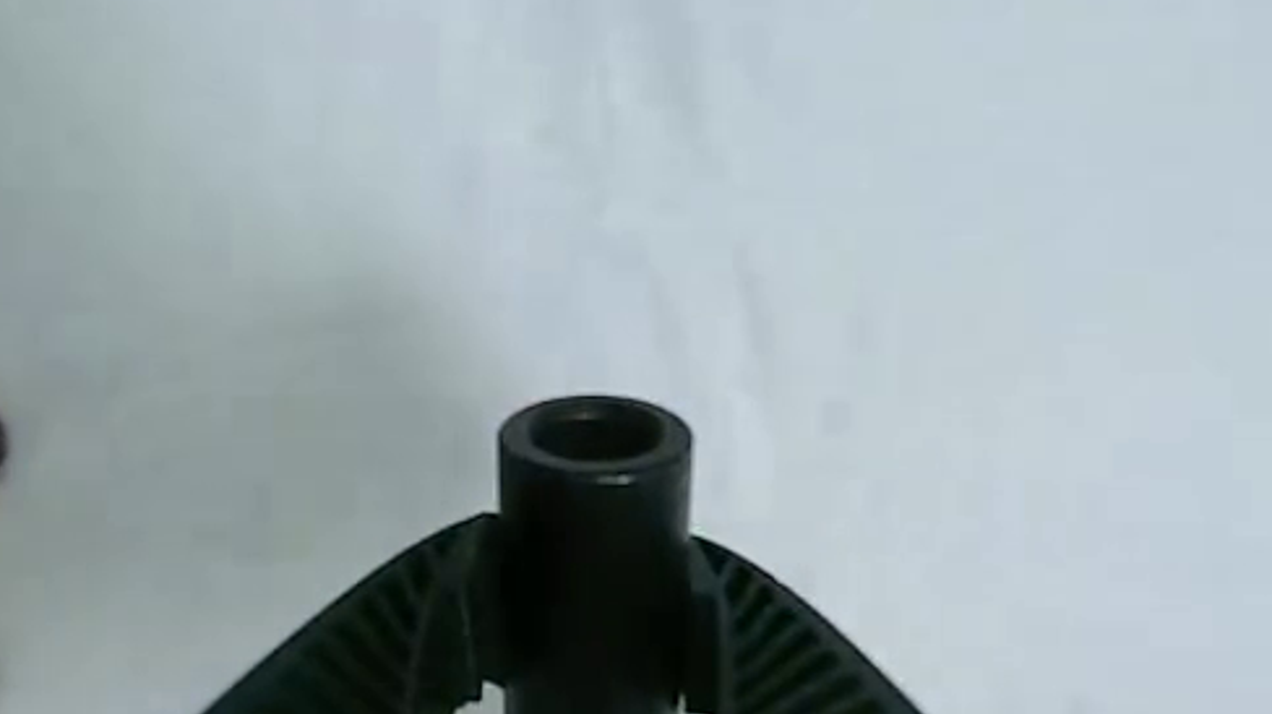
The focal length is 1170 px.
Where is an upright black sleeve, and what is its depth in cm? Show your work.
Pixel: (595, 582)
Opposite edges: (496, 592), (712, 592)
Span in pixels = 712 - 496 = 216 px
Real span ~ 2.4 cm
Depth = focal length * real span / span in pixels = 1170 * 2.4 / 216 = 13.0 cm
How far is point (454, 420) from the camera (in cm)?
16.5
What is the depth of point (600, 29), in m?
0.156
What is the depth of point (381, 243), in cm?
16.2
